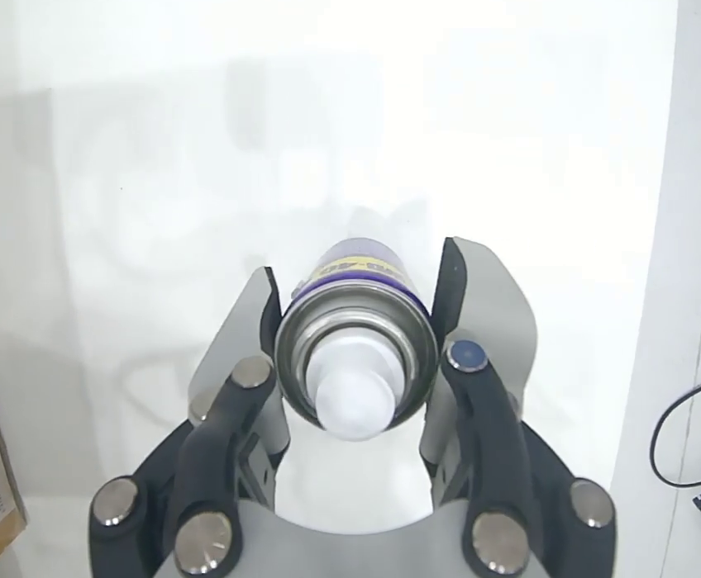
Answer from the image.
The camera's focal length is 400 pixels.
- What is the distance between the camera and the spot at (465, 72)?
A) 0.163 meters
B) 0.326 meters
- A) 0.163 meters
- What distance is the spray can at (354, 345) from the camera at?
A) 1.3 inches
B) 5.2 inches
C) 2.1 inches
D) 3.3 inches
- D) 3.3 inches
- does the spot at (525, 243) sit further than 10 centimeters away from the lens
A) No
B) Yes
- B) Yes
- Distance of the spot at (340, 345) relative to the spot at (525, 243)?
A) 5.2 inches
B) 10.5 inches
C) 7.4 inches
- A) 5.2 inches
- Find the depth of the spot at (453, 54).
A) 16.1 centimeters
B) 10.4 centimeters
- A) 16.1 centimeters
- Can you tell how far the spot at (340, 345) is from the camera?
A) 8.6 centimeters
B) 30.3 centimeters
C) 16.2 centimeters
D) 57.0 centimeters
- A) 8.6 centimeters
